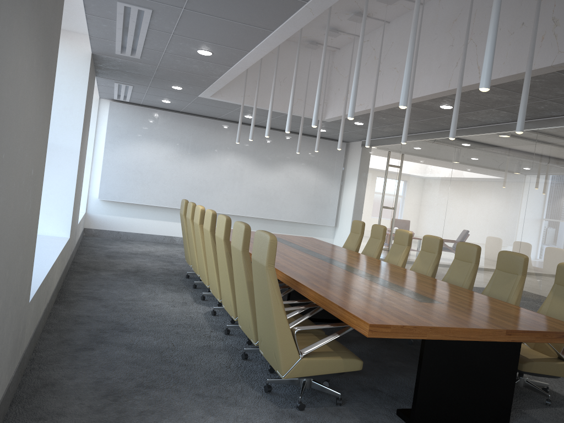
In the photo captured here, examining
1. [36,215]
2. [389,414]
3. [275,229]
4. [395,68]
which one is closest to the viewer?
[36,215]

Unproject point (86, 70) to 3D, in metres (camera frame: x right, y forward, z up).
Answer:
(-3.02, 7.55, 2.18)

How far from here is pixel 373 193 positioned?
12.8 meters

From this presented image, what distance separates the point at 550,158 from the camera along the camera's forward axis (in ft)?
25.4

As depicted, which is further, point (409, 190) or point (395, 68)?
point (409, 190)

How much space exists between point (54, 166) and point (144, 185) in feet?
16.7

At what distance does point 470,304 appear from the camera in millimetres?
4831

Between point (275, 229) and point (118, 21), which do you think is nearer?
point (118, 21)

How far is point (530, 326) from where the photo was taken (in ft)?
13.7

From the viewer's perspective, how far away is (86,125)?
8381 mm

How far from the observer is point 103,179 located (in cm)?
1226

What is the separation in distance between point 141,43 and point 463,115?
5431 millimetres

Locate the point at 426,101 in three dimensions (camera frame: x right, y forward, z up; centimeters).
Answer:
(230, 778, 176)

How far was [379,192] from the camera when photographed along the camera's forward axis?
41.0 feet

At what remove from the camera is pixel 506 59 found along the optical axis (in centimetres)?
590

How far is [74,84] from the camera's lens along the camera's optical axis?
7.52 m

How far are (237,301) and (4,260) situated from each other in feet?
8.91

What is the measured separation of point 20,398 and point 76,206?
523cm

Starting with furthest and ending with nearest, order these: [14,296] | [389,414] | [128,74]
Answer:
[128,74] > [389,414] > [14,296]

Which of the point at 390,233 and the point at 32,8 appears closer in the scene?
the point at 32,8

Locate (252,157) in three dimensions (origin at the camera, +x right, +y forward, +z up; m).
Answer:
(-0.81, 13.48, 1.50)

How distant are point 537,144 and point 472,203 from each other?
168cm

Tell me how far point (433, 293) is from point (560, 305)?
4.57 ft
